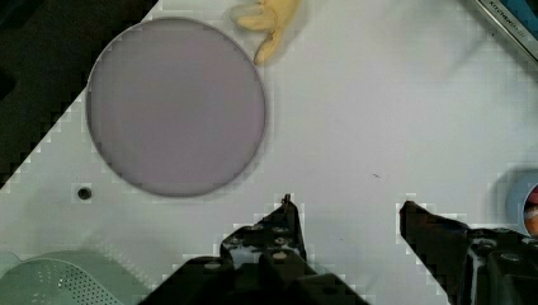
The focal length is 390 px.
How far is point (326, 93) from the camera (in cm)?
51.0
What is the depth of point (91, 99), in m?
0.457
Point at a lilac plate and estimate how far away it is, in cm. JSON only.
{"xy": [177, 104], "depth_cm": 47.4}
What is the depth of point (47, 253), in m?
0.482
